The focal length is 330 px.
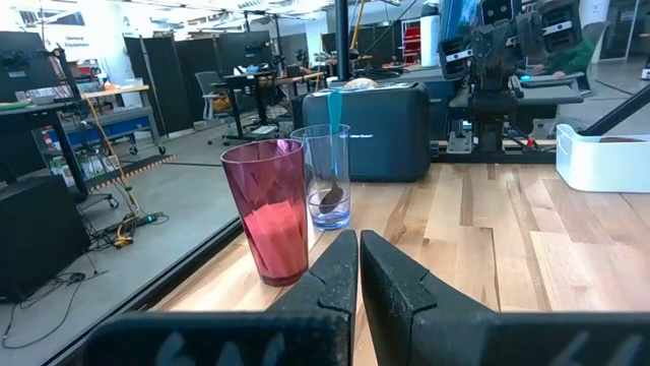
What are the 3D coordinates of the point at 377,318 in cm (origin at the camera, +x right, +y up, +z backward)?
(1.2, -3.3, -8.1)

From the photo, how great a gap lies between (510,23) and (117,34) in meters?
5.79

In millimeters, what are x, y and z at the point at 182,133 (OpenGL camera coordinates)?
(-2375, 857, -5348)

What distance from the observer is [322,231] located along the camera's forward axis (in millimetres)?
501

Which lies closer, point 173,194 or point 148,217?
point 148,217

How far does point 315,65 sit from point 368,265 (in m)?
5.25

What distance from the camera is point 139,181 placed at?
366.8 cm

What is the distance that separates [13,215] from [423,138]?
230.2 centimetres

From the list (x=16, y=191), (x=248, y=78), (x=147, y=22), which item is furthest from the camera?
(x=147, y=22)

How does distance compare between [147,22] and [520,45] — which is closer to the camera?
[520,45]

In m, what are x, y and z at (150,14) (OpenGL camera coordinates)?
(-2.725, 2.635, -5.013)

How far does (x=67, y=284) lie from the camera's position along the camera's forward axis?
195.2cm

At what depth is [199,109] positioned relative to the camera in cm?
538.5

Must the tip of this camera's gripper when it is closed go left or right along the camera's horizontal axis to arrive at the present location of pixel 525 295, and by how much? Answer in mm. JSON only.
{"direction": "right", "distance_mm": 189}

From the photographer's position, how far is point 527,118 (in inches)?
39.13

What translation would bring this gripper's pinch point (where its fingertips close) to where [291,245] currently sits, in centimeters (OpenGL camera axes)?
(-5.1, -4.9, -26.8)

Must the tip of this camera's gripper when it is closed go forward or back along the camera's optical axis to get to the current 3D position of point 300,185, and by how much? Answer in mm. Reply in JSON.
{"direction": "forward", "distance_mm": 260}

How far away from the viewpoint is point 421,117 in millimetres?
587

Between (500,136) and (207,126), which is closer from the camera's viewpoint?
(500,136)

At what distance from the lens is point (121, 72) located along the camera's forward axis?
4851 millimetres

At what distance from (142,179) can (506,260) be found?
4034 mm

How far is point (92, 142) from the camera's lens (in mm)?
3402

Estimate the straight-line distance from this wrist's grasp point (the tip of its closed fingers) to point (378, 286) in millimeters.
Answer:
32

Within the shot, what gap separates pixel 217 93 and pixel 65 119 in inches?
83.62

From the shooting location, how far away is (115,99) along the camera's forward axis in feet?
13.60

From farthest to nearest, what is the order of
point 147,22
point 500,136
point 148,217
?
point 147,22 > point 148,217 > point 500,136

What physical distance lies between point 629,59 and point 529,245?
5440 millimetres
